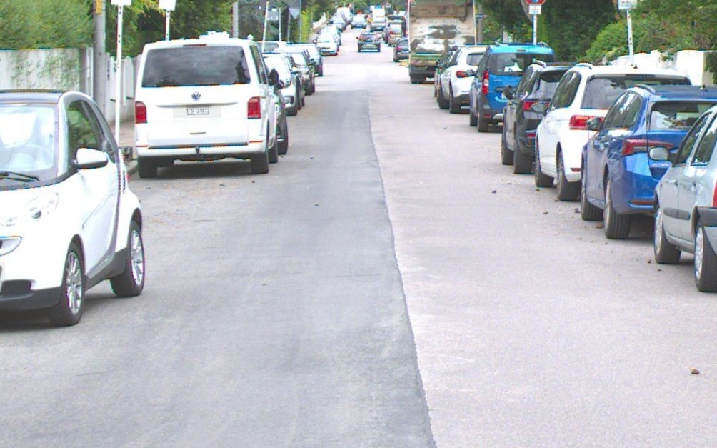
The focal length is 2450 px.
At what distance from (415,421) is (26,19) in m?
27.2

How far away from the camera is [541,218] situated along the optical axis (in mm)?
26023

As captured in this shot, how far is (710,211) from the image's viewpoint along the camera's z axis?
61.1 ft

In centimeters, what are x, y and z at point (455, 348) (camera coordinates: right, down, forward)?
(57, 72, 1428)

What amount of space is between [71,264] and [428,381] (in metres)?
3.97

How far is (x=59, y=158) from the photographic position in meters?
17.7

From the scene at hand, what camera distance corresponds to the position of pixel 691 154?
19.9 meters

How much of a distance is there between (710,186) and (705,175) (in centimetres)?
53

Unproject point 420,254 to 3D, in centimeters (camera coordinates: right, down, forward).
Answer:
(53, 26, 2104)

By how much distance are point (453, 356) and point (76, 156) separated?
391 cm

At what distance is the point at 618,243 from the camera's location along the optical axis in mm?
22938

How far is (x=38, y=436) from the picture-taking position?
36.9ft

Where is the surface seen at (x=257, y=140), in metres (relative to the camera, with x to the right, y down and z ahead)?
(-1.41, -1.17, 34.48)

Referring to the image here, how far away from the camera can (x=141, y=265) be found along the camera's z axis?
57.9 feet

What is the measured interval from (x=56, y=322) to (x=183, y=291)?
2015mm

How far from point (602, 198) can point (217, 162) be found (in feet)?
41.0

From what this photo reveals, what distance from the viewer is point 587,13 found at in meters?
75.8

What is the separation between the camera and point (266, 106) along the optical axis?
34508 mm
